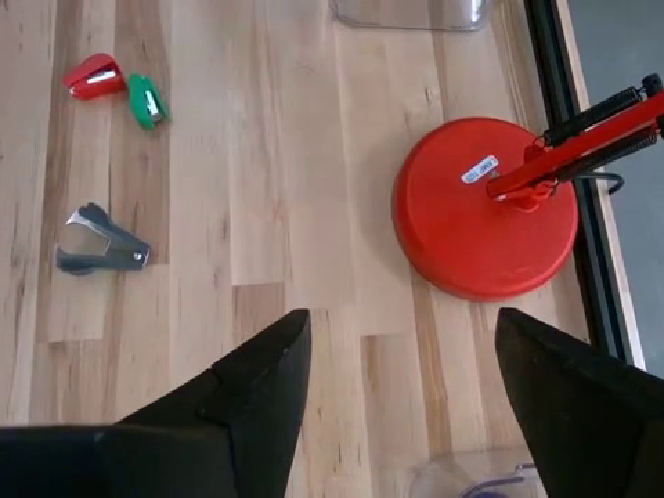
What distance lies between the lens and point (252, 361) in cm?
7.7

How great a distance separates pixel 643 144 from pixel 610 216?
0.525 feet

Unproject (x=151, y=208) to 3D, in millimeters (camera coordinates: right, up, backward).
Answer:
(-134, 31, -345)

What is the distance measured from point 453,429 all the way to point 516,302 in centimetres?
11.0

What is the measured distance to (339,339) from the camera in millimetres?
331

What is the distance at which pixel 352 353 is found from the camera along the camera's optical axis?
0.329 metres

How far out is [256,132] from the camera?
0.364 metres

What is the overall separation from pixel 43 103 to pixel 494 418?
419 millimetres

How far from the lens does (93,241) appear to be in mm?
336

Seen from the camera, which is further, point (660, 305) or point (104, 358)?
point (660, 305)

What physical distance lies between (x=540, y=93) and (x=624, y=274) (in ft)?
0.572

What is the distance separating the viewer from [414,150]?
348 millimetres

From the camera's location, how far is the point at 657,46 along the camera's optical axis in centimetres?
147.5

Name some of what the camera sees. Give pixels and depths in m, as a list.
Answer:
- grey staple remover [129,252]: 0.322 m

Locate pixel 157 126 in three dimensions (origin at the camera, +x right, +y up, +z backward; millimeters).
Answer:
(-136, 96, -360)

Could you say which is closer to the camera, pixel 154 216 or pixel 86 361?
pixel 86 361

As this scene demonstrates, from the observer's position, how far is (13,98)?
35.8cm

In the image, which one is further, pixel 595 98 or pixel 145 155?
pixel 595 98
